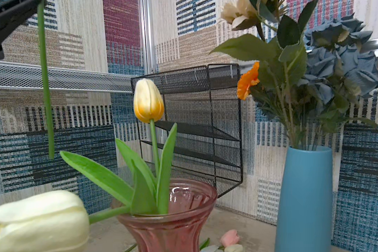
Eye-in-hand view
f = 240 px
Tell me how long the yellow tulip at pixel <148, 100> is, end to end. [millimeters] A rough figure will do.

48 millimetres

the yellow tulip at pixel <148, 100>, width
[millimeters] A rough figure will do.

32 millimetres

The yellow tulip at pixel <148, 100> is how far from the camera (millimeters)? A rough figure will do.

255 millimetres

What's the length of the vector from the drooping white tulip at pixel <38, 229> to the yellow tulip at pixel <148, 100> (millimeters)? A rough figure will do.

169 millimetres

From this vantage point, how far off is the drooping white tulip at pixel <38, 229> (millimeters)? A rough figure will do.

115 millimetres

